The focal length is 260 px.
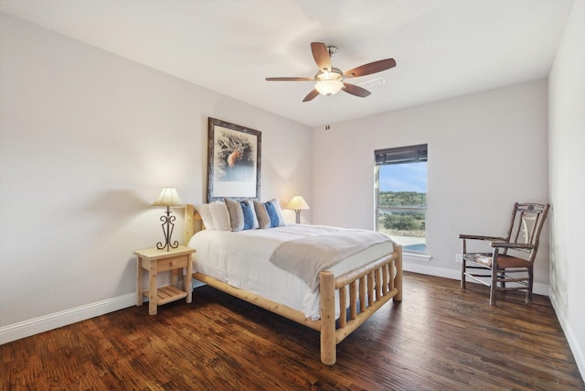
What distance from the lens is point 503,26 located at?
2.19 metres

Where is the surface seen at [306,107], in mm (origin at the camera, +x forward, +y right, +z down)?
(4195, 229, -1418)

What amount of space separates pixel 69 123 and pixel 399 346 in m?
3.49

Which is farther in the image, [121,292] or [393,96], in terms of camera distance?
[393,96]

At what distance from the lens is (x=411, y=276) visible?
12.8 ft

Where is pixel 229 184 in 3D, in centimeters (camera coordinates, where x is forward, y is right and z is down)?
(378, -91, -16)

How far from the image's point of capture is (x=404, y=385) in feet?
5.36

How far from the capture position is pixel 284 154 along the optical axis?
475 cm

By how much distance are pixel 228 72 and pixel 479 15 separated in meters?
2.44

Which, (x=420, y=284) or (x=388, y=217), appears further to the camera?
(x=388, y=217)

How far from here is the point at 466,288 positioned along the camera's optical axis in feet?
10.9

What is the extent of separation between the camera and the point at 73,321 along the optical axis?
7.91 ft

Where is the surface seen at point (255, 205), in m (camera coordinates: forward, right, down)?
(3.51, -0.50, 0.14)

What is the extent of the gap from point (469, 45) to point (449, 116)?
150cm

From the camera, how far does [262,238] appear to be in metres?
2.53

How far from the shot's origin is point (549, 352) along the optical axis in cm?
197

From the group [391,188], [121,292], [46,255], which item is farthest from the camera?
[391,188]

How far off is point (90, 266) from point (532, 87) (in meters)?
5.39

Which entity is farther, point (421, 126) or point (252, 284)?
point (421, 126)

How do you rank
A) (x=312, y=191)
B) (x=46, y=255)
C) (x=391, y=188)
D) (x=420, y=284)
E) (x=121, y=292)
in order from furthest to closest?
(x=312, y=191) → (x=391, y=188) → (x=420, y=284) → (x=121, y=292) → (x=46, y=255)

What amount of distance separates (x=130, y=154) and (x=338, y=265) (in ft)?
8.06

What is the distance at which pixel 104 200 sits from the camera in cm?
262

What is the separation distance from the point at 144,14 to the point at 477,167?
417 centimetres
